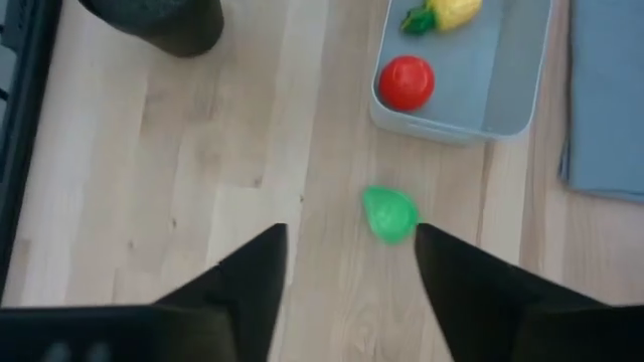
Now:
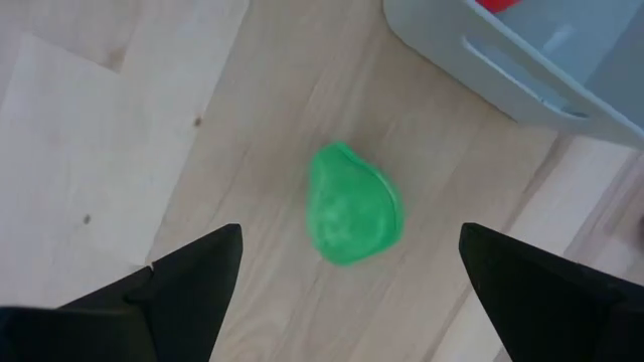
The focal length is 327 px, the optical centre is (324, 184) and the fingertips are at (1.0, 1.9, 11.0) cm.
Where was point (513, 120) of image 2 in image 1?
[458, 146]
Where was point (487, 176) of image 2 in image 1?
[457, 177]
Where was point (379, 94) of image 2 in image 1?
[384, 156]
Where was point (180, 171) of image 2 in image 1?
[299, 226]
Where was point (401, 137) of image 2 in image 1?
[403, 172]
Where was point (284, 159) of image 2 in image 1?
[348, 202]
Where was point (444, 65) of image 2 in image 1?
[410, 134]
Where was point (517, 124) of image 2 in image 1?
[461, 147]
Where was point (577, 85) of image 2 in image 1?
[462, 129]
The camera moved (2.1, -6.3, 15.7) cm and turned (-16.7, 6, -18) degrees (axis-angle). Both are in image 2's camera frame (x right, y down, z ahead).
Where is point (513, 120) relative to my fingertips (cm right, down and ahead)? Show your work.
Match in image 1: (458, 146)
Lens distortion: small
Corrected for the turn = (458, 146) rotated by (16.7, -6, 18) degrees = (447, 89)
Shift in x = 447 - 513 = -66 px
Pixels from centre = 447 - 324 = 123 px
Depth = (focal length × move right - pixels from centre × move ahead) / shift = (327 × 2.1 - 123 × 15.7) / (-66) = (686.7 - 1931.1) / (-66) = -1244.4 / (-66) = 18.9 cm
Right of the camera = (x - centre x) × depth / focal length = (513 - 324) × 18.9 / 327 = 10.9 cm
Down from the camera = (y - centre y) × depth / focal length = (120 - 184) × 18.9 / 327 = -3.7 cm
Offset = (right, down, depth) - fingertips = (10.9, -3.7, 18.9) - (1.0, 1.9, 11.0) = (9.9, -5.6, 7.9) cm
Would closing now pinch that exact spot? no
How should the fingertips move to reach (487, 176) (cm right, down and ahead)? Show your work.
Match in image 1: (457, 177)
Lens distortion: small
Corrected for the turn = (457, 177) rotated by (16.7, -6, 18) degrees = (433, 119)
Shift in y = 119 - 176 = -57 px
Pixels from centre = 119 - 184 = -65 px
Depth = (focal length × move down - pixels from centre × move ahead) / shift = (327 × (-6.3) - (-65) × 15.7) / (-57) = (-2060.1 - (-1020.5)) / (-57) = -1039.6 / (-57) = 18.2 cm
Right of the camera = (x - centre x) × depth / focal length = (487 - 324) × 18.2 / 327 = 9.1 cm
Down from the camera = (y - centre y) × depth / focal length = (176 - 184) × 18.2 / 327 = -0.4 cm
Offset = (right, down, depth) - fingertips = (9.1, -0.4, 18.2) - (1.0, 1.9, 11.0) = (8.1, -2.3, 7.2) cm
Would closing now pinch that exact spot? no
